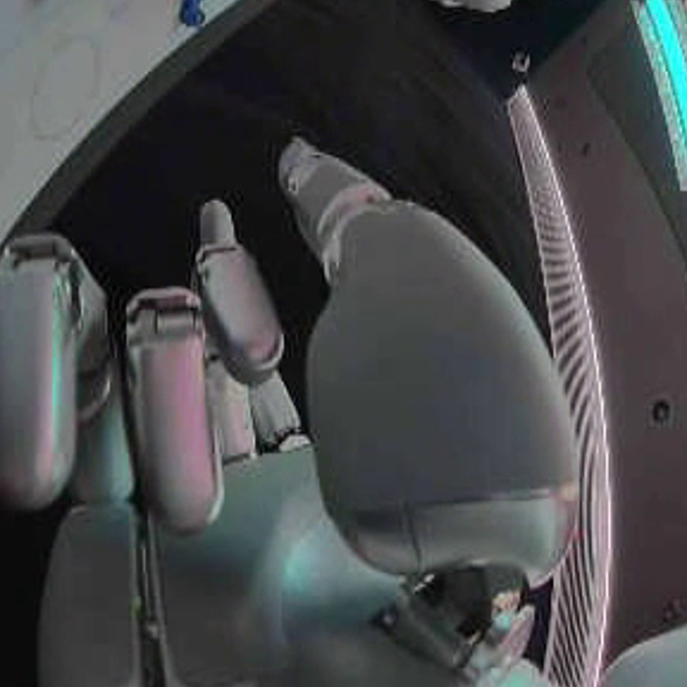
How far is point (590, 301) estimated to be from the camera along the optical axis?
120.8cm

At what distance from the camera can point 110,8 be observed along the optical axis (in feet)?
0.390

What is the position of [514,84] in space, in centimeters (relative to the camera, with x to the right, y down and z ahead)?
(141.8, -156.2, 200.4)

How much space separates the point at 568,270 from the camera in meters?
1.336

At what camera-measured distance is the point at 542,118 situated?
178.3 cm

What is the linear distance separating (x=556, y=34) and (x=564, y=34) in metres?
0.072

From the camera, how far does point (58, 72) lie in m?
0.111

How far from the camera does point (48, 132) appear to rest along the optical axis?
0.133 metres

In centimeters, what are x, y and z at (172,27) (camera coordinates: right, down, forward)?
(-15.4, -22.6, 20.2)

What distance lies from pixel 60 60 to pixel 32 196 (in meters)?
0.086

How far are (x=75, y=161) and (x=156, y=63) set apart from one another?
0.108 metres

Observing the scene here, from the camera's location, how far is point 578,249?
1.327m

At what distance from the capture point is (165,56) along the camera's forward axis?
22.2 centimetres

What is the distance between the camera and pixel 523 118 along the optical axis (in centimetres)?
190.5

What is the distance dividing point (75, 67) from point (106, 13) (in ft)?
0.116

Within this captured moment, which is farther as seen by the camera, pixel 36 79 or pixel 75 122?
pixel 75 122

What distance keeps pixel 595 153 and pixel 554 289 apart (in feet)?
2.412

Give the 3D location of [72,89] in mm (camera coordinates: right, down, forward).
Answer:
(-178, -126, 132)

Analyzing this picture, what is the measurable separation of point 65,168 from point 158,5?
5.24 inches
